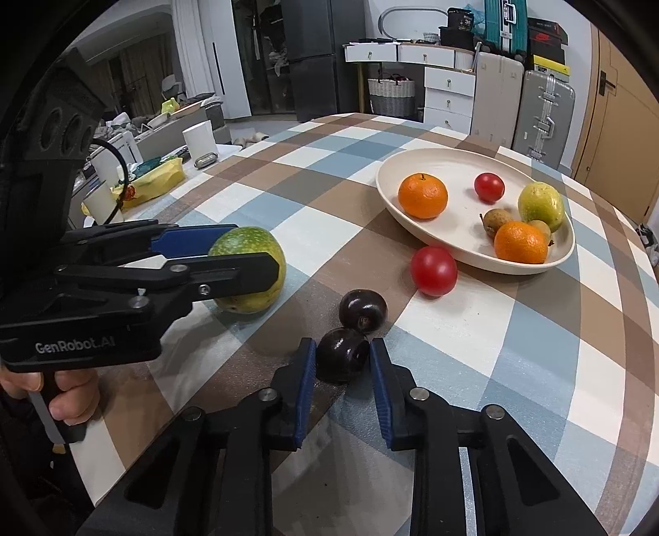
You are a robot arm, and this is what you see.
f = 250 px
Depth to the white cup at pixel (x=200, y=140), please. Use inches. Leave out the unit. 23.3
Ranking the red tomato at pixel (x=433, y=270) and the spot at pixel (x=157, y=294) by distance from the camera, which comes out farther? red tomato at pixel (x=433, y=270)
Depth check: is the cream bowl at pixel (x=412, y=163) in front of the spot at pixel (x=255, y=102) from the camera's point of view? yep
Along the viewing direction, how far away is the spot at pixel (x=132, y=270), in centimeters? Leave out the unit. 6.5
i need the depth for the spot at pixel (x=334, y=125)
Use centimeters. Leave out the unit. 43.3
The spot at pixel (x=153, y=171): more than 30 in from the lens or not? nope
